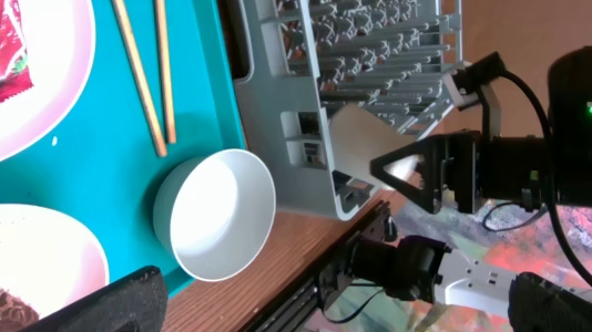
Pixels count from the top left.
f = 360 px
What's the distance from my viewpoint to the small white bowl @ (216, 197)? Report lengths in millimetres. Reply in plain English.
The distance from the camera to the small white bowl @ (216, 197) is 364 mm.
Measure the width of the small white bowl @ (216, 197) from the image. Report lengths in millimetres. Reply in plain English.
Width-wise, the small white bowl @ (216, 197) comes in at 116 mm.
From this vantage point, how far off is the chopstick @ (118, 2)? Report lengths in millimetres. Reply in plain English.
The camera is separated from the chopstick @ (118, 2) by 265 mm.
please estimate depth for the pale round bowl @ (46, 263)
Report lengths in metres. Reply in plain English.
The distance from the camera to the pale round bowl @ (46, 263) is 0.238 m.
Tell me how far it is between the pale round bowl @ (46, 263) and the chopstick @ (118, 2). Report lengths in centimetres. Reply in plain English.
The 3D distance between the pale round bowl @ (46, 263) and the chopstick @ (118, 2) comes to 19.1 cm.
